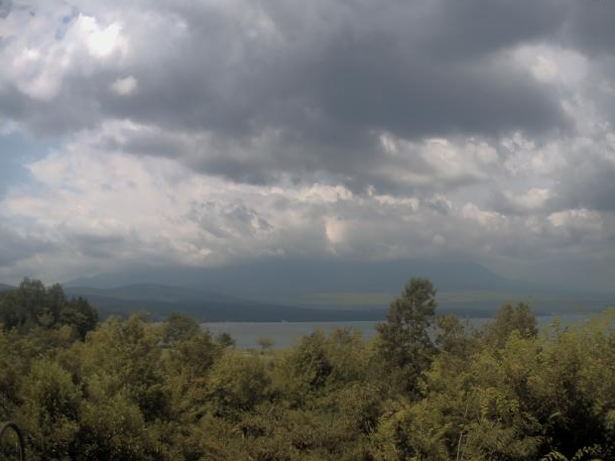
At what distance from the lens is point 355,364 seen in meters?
36.5

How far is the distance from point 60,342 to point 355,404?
42713 millimetres

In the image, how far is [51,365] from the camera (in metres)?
13.8

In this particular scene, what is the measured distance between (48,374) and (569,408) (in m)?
11.1

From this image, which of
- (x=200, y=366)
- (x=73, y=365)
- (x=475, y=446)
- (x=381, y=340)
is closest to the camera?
(x=475, y=446)

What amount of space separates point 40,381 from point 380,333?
32.5m

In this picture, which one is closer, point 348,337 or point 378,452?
point 378,452

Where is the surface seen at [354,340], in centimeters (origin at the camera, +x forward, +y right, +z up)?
(4696, 377, -882)

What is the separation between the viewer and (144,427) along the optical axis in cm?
1511

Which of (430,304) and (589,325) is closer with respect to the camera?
(589,325)

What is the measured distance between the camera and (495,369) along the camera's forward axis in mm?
11982

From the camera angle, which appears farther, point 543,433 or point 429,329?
point 429,329

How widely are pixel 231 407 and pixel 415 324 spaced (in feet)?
64.4

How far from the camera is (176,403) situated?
21.0 meters

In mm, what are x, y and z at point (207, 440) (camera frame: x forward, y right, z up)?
(15835, -2692, -5683)

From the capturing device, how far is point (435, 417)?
1259 cm

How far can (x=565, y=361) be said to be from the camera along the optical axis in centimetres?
1104

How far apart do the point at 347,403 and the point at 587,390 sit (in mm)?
5386

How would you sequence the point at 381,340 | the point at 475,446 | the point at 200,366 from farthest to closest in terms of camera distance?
the point at 381,340, the point at 200,366, the point at 475,446

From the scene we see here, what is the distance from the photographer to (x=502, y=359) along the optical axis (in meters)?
12.3

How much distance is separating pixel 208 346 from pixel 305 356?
6325mm

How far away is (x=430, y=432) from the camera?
12052mm

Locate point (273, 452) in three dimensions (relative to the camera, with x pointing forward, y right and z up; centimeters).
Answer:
(1270, -74, -481)
